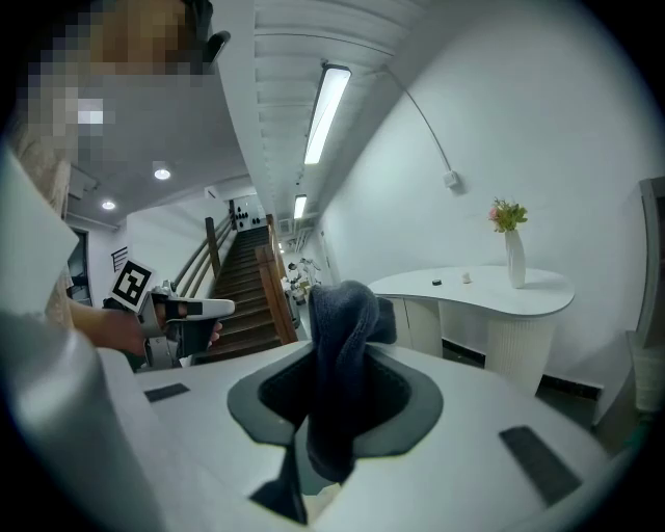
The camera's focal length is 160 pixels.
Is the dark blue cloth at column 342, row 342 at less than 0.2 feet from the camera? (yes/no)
No
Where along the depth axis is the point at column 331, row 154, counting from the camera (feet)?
7.2 feet
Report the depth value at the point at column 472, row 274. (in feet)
2.3 feet
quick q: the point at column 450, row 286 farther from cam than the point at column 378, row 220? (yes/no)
No
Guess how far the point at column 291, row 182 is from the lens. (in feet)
8.9 feet
